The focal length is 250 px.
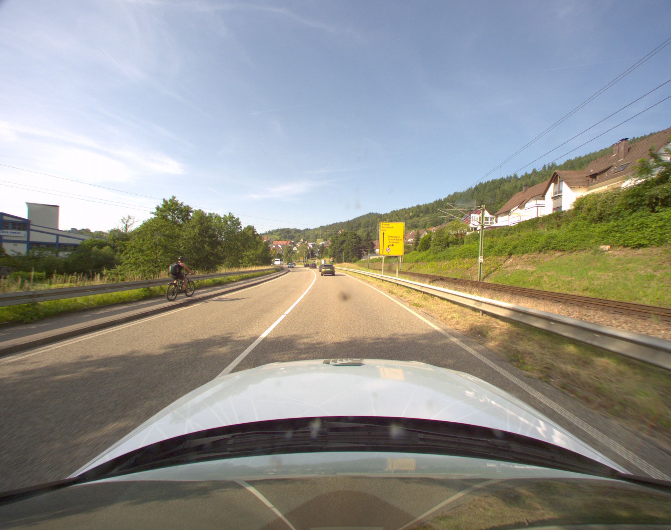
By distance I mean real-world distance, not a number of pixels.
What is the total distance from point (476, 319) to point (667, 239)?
16930 mm

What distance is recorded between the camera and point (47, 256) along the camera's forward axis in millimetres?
66959

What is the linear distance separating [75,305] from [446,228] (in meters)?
53.2

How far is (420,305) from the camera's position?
28.2ft

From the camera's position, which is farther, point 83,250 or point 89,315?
point 83,250

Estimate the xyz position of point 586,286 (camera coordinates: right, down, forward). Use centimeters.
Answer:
(1376, 125, 1404)

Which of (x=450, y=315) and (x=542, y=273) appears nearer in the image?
(x=450, y=315)

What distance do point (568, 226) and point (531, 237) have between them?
3.12 metres

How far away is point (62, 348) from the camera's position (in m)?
4.84

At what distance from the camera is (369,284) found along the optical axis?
18634 millimetres

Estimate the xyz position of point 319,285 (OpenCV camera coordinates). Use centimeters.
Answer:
(-150, 153, 1793)

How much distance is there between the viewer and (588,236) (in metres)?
19.2

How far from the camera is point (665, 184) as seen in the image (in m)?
15.1

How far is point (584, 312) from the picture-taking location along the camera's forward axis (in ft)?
23.2

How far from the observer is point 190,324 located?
669cm

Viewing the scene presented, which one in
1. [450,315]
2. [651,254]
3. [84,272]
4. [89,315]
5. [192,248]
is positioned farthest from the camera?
[84,272]

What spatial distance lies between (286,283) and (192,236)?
24.7 metres

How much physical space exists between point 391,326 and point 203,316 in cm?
566

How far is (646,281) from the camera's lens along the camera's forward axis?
39.8 ft

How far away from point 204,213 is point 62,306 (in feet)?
146

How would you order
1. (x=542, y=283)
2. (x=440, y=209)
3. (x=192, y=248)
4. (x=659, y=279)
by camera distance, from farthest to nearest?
(x=192, y=248) → (x=440, y=209) → (x=542, y=283) → (x=659, y=279)

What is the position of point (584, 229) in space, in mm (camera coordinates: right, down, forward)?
(19526, -2647, 20086)

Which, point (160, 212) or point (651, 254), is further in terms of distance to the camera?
point (160, 212)
